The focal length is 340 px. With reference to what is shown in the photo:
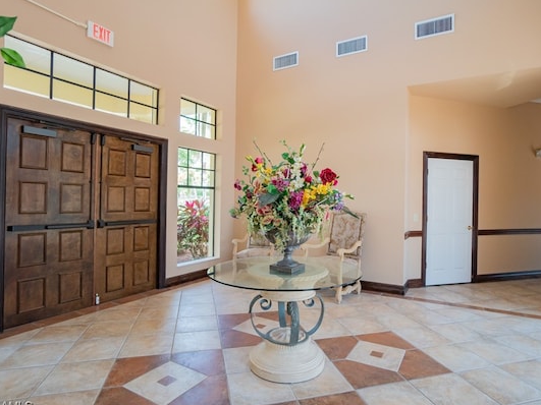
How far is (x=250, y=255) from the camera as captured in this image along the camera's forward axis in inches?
197

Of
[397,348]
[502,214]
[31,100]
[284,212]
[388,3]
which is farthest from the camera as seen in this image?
[502,214]

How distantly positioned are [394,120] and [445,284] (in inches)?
106

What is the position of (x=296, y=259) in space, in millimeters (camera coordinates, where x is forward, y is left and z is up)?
(3097, -250, -530)

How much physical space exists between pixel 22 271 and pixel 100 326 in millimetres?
932

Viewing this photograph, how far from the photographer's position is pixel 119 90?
14.2 feet

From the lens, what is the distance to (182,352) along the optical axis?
9.58 ft

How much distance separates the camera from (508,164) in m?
5.41

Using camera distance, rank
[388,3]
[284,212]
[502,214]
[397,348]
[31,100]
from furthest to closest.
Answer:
[502,214] > [388,3] > [31,100] > [397,348] > [284,212]

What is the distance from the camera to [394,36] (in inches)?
179

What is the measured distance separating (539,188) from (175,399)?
643 centimetres

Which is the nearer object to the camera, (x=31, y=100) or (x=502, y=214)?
(x=31, y=100)

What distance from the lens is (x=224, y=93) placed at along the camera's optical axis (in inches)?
230

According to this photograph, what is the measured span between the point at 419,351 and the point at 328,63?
4132 millimetres

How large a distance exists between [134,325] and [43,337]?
77cm

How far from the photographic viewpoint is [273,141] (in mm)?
5675

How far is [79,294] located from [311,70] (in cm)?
441

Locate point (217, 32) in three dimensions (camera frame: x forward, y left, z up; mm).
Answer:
(5641, 873, 2852)

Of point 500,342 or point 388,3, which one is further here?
point 388,3

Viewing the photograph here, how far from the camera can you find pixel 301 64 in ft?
17.6

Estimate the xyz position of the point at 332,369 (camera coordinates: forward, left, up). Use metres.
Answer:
(2.58, -0.48, -1.29)

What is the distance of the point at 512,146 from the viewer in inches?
214
